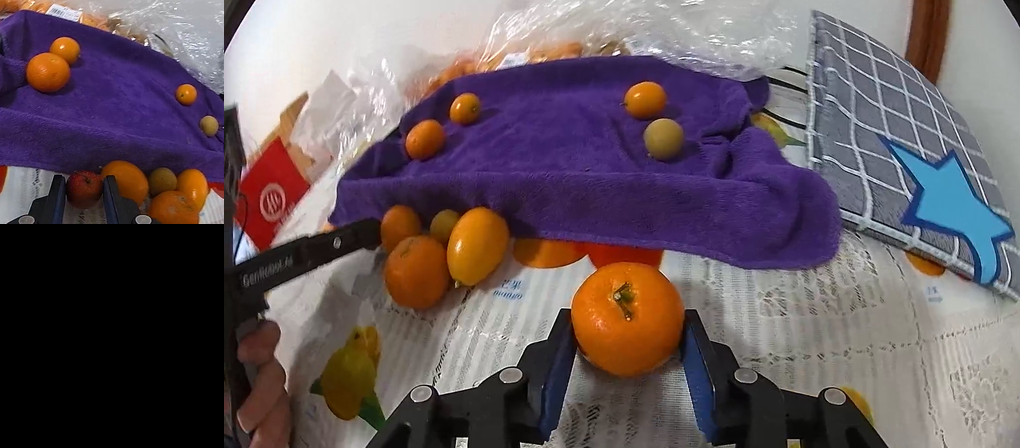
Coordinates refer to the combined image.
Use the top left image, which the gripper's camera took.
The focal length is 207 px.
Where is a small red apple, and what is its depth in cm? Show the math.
Location: (84, 189)
Opposite edges: (84, 170), (84, 208)
Size in pixels = 208 - 170 = 38 px
True size ≈ 2.2 cm
Distance = focal length × true size / size in pixels = 207 × 2.2 / 38 = 12.0 cm
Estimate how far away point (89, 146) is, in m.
0.14
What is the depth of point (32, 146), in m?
0.13
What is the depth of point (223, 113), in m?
0.27
